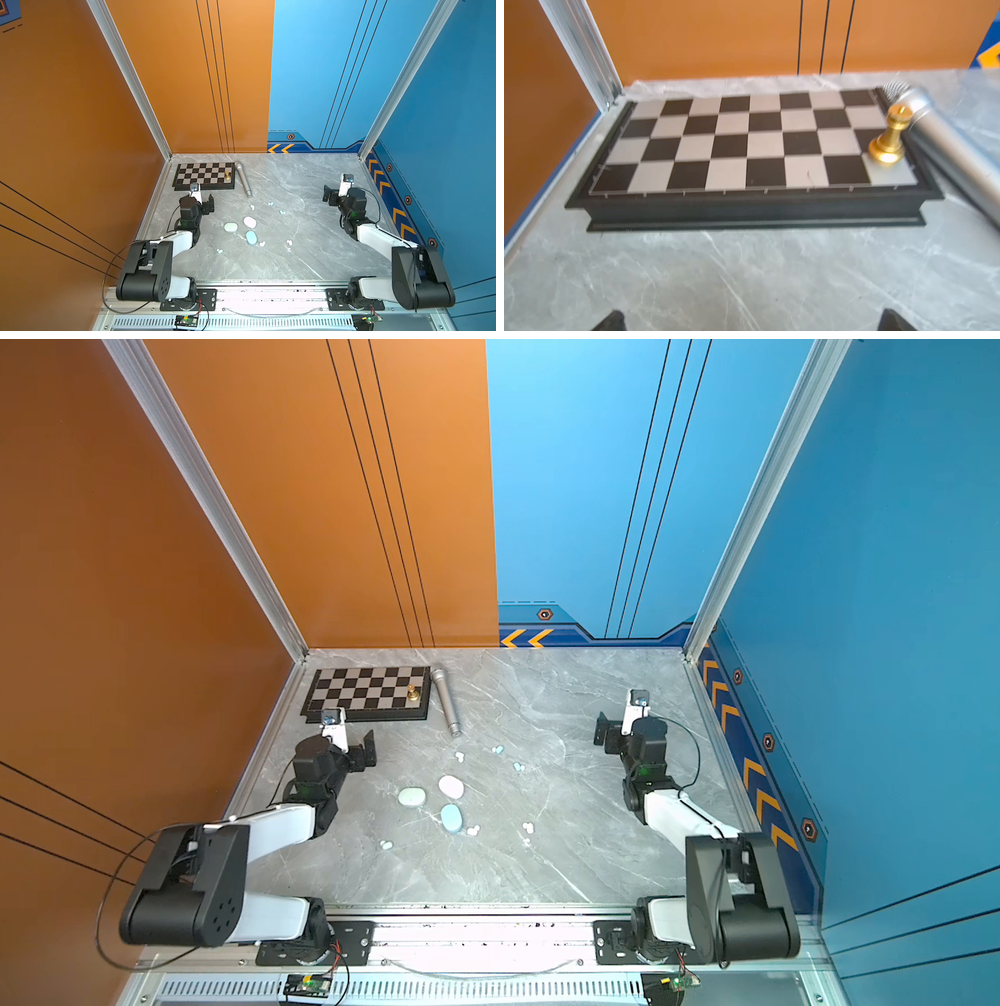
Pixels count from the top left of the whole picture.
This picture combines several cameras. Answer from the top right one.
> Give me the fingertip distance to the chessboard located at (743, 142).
around 0.19 metres
